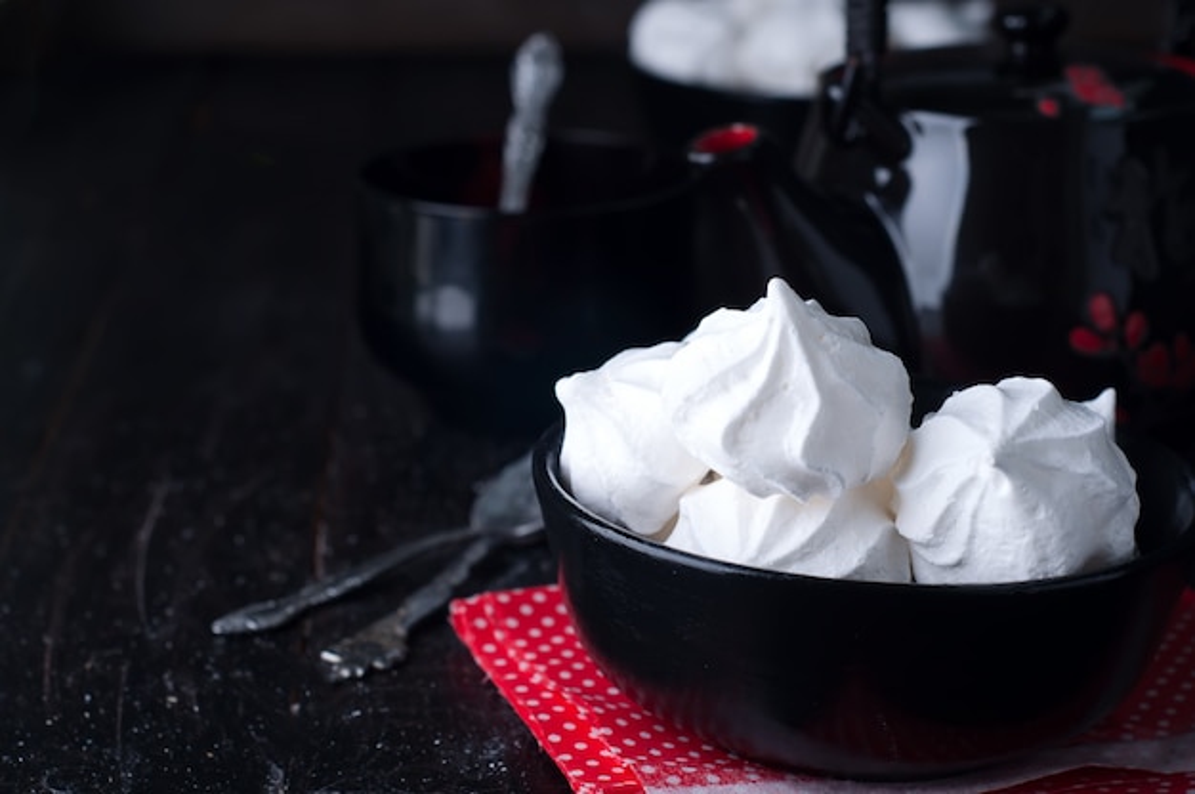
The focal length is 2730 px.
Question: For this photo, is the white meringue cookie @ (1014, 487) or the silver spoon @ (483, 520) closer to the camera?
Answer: The white meringue cookie

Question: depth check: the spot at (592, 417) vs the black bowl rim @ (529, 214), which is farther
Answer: The black bowl rim @ (529, 214)

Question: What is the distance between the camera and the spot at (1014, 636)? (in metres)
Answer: 0.589 m

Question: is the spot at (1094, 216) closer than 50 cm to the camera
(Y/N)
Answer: N

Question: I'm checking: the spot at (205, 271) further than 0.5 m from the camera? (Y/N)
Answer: Y

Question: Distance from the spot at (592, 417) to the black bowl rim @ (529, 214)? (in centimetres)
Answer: 17.2 cm

